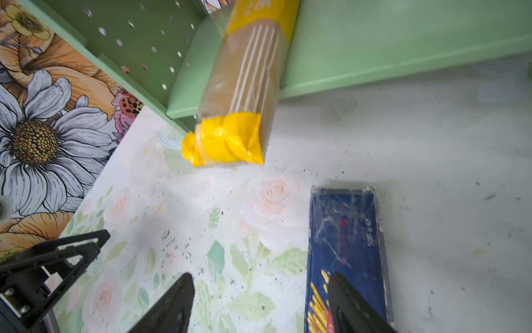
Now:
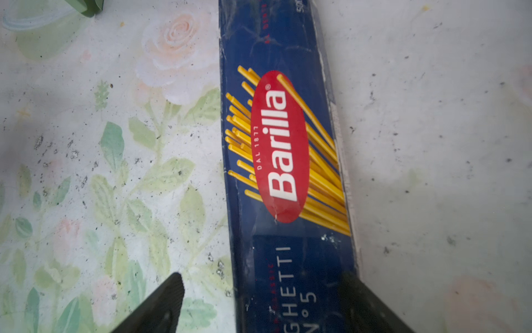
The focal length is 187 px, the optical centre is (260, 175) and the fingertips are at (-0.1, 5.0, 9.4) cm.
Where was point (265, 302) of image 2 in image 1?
out of view
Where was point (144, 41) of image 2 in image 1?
[249, 188]
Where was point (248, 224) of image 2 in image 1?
out of view
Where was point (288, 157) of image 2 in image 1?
out of view
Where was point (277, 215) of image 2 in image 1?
out of view
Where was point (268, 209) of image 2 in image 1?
out of view
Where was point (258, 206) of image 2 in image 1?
out of view
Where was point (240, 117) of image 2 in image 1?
[320, 309]
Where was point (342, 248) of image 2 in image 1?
out of view
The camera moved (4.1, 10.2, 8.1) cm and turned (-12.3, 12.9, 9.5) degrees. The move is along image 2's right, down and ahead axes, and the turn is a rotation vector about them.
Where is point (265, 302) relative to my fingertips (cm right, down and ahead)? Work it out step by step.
Same point in image 1: out of view, so can't triangulate
Depth by eye: about 10.1 cm
Right of the camera: about 0.2 cm
Down from the camera: about 6.4 cm
From the fingertips = (right, down, depth) - fingertips = (0.2, 6.4, 10.1) - (-0.1, 5.0, 9.4) = (0.3, 1.4, 0.7) cm
Would the fingertips close on that exact spot? maybe
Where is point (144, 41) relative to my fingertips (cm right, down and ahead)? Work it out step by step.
Same point in image 1: (249, 188)
Lens distortion: small, but non-square pixels can throw off triangulation
Depth by eye: about 20.4 cm
Right of the camera: about -12.7 cm
Down from the camera: about -13.7 cm
From the fingertips = (right, down, depth) - fingertips = (-12.7, -13.7, 20.4) - (-0.1, 5.0, 9.4) = (-12.6, -18.7, 11.0) cm
Would the fingertips close on that exact spot? no
